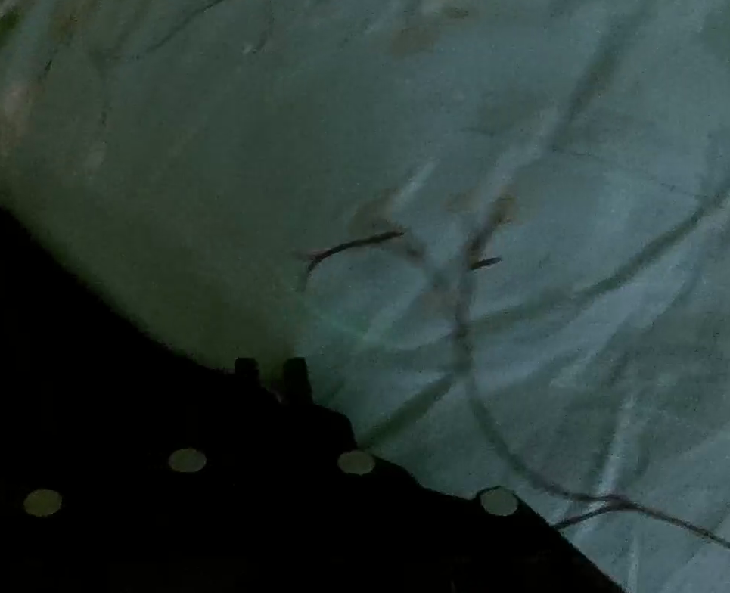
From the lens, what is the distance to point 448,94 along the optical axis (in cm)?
10.0

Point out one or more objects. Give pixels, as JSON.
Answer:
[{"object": "pants", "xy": [29, 326]}]

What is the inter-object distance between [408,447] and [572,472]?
4.2cm

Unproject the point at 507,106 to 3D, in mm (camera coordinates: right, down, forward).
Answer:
(35, -43, 100)

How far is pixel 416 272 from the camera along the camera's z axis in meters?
0.113

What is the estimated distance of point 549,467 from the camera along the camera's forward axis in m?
0.101

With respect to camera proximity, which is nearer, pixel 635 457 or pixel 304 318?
pixel 635 457

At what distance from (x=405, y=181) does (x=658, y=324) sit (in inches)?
2.98

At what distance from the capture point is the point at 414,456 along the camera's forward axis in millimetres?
113

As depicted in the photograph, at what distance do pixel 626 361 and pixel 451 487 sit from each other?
0.173 ft

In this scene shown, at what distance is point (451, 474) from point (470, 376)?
25 millimetres

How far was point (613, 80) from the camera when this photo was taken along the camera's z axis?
0.331ft

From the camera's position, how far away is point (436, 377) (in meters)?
0.112

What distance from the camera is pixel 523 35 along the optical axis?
0.328 feet

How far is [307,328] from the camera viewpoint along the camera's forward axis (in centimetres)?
12.7

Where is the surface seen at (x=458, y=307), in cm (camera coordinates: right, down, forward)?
(2.2, 0.3, 10.8)
